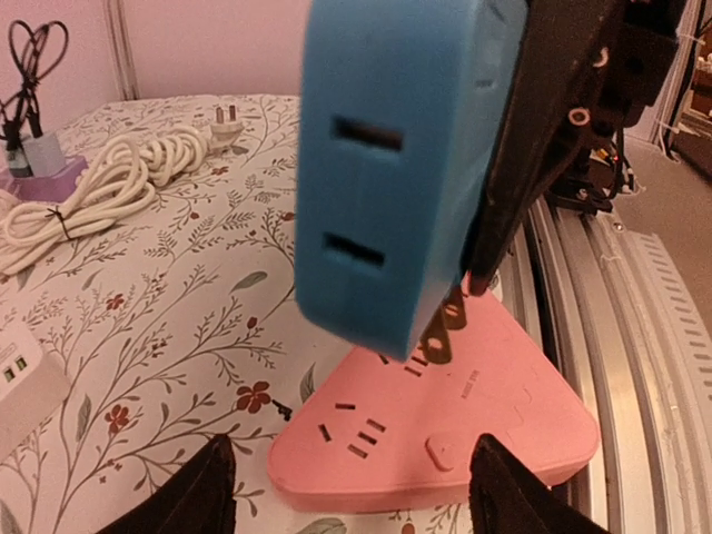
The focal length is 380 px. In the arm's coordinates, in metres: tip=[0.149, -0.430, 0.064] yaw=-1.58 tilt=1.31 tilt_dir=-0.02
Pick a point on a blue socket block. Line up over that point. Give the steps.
Blue socket block: pixel (406, 82)
Where the gripper would land: (353, 457)
Gap right in the picture: about 0.003 m
Gap up in the picture: about -0.005 m, ignoring height (the point only appears above the landing spot because of the viewpoint)
Picture right, in the arm's axes = (cos(yaw), sin(yaw)) = (cos(-1.58), sin(-1.58)) = (-0.009, -1.000)
Picture up, in the arm's axes = (-sin(yaw), cos(yaw)) = (1.000, -0.009)
Move = gap right * picture right + gap up * picture up = 0.003 * (-0.009, -1.000) + (-0.005) * (1.000, -0.009) = (-0.005, -0.003) m
Goal = tip + move = (0.149, -0.430) + (-0.005, -0.003) = (0.144, -0.433) m
Distance to move = sqrt((-0.005)^2 + (-0.003)^2) = 0.006 m
Already lined up (within 0.02 m)? 0.006 < 0.02, so yes
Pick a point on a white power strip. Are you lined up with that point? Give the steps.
White power strip: pixel (33, 381)
Where the gripper would land: (353, 457)
Gap right in the picture: about -0.160 m
Gap up in the picture: about 0.031 m
Picture right, in the arm's axes = (cos(yaw), sin(yaw)) = (cos(-1.58), sin(-1.58)) = (-0.009, -1.000)
Picture up, in the arm's axes = (-sin(yaw), cos(yaw)) = (1.000, -0.009)
Move = gap right * picture right + gap up * picture up = -0.160 * (-0.009, -1.000) + 0.031 * (1.000, -0.009) = (0.032, 0.160) m
Goal = tip + move = (0.149, -0.430) + (0.032, 0.160) = (0.181, -0.270) m
Distance to move = sqrt(0.032^2 + 0.160^2) = 0.163 m
Lined up (within 0.02 m)? 0.163 >= 0.02, so no
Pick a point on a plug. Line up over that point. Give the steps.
Plug: pixel (226, 132)
Where the gripper would land: (353, 457)
Gap right in the picture: about -0.130 m
Gap up in the picture: about 0.327 m
Picture right, in the arm's axes = (cos(yaw), sin(yaw)) = (cos(-1.58), sin(-1.58)) = (-0.009, -1.000)
Picture up, in the arm's axes = (-sin(yaw), cos(yaw)) = (1.000, -0.009)
Move = gap right * picture right + gap up * picture up = -0.130 * (-0.009, -1.000) + 0.327 * (1.000, -0.009) = (0.328, 0.127) m
Goal = tip + move = (0.149, -0.430) + (0.328, 0.127) = (0.477, -0.303) m
Distance to move = sqrt(0.328^2 + 0.127^2) = 0.352 m
Already lined up (within 0.02 m)? 0.352 >= 0.02, so no
